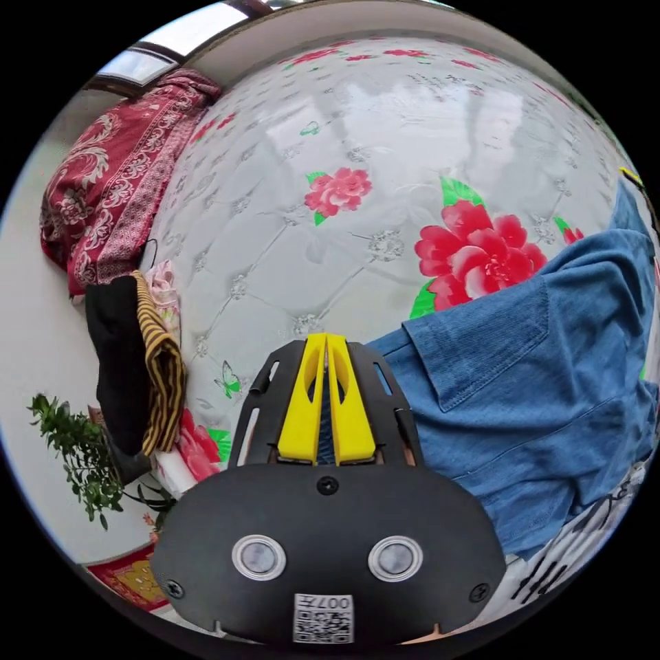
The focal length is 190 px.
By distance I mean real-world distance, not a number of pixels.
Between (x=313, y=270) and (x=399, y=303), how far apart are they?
3.35 inches

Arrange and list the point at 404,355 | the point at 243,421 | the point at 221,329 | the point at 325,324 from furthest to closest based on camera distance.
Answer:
1. the point at 221,329
2. the point at 325,324
3. the point at 404,355
4. the point at 243,421

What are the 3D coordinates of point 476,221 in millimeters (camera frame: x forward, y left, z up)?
(127, -132, 103)

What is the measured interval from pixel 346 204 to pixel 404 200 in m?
0.058

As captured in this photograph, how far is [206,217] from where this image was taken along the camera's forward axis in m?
0.244

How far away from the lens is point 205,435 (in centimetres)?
23.5

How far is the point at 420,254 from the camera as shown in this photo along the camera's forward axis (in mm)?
146

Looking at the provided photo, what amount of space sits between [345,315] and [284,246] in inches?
4.03

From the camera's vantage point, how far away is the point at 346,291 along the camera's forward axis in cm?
16.7

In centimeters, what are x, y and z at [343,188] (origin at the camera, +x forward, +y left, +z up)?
(16.9, -1.3, 15.4)

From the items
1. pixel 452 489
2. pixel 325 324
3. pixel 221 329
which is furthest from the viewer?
pixel 221 329

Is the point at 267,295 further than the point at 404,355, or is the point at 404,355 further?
the point at 267,295

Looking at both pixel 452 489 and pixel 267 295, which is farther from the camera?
pixel 267 295

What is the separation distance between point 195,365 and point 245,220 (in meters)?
0.214

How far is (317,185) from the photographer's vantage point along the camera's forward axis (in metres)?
0.179

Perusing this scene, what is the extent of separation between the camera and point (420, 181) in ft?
0.467

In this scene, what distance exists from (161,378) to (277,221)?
265 mm

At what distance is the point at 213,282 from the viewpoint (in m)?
0.226

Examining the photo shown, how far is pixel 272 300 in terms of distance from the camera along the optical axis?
19.3cm

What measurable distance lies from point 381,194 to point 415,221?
0.045 metres

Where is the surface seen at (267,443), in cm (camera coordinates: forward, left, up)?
(6.1, 2.3, -4.0)

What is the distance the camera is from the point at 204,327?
9.06 inches

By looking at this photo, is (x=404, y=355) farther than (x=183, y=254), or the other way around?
(x=183, y=254)
